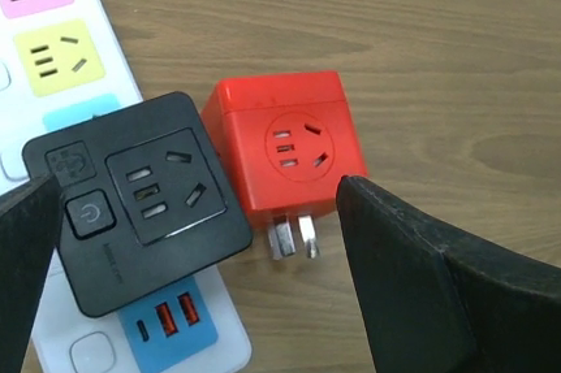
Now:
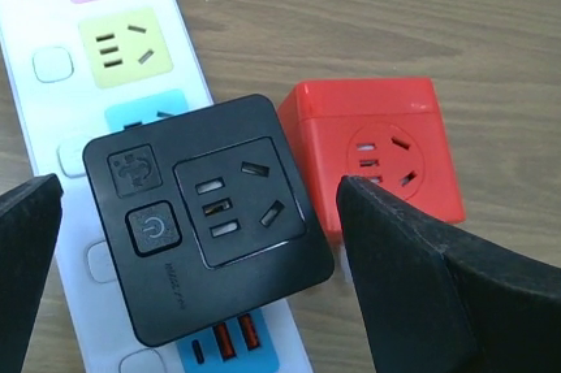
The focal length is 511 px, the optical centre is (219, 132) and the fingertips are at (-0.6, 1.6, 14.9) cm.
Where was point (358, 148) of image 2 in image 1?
[275, 136]
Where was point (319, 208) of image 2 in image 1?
[241, 189]
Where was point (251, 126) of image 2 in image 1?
[174, 120]
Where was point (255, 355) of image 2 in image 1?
[196, 329]
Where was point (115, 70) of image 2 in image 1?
[50, 79]
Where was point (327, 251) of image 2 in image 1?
[246, 226]
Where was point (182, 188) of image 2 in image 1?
[114, 178]
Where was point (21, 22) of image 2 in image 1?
out of view
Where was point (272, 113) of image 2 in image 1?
[192, 107]
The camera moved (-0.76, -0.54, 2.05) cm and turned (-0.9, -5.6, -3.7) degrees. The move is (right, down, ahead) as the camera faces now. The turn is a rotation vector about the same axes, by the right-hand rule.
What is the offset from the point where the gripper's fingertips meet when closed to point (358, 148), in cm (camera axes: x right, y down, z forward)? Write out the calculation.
Same point in image 1: (275, 136)
Lens distortion: small
Corrected for the turn = (275, 136) rotated by (0.9, 5.6, 3.7) degrees = (326, 133)
Disparity in x = 326 − 358 = -32 px
Pixels from centre = 326 − 219 = 107 px
Depth = (focal length × move right − pixels from centre × move ahead) / disparity = (511 × (-0.76) − 107 × 2.05) / (-32) = (-388.36 − 219.35) / (-32) = -607.71 / (-32) = 19.0 cm
Right of the camera = (x − centre x) × depth / focal length = (358 − 219) × 19.0 / 511 = 5.2 cm
Down from the camera = (y − centre y) × depth / focal length = (148 − 132) × 19.0 / 511 = 0.6 cm
From the fingertips = (right, down, depth) − fingertips = (5.2, 0.6, 19.0) − (-0.6, 1.6, 14.9) = (5.8, -1.0, 4.1) cm
Would closing now pinch that exact spot? no
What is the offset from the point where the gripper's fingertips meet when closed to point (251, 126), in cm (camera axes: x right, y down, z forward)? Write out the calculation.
Same point in image 1: (174, 120)
Lens distortion: small
Corrected for the turn = (174, 120) rotated by (0.9, 5.6, 3.7) degrees = (225, 111)
Disparity in x = 225 − 251 = -26 px
Pixels from centre = 225 − 219 = 6 px
Depth = (focal length × move right − pixels from centre × move ahead) / disparity = (511 × (-0.76) − 6 × 2.05) / (-26) = (-388.36 − 12.3) / (-26) = -400.66 / (-26) = 15.4 cm
Right of the camera = (x − centre x) × depth / focal length = (251 − 219) × 15.4 / 511 = 1.0 cm
Down from the camera = (y − centre y) × depth / focal length = (126 − 132) × 15.4 / 511 = -0.2 cm
From the fingertips = (right, down, depth) − fingertips = (1.0, -0.2, 15.4) − (-0.6, 1.6, 14.9) = (1.6, -1.8, 0.5) cm
Would closing now pinch that exact spot? no
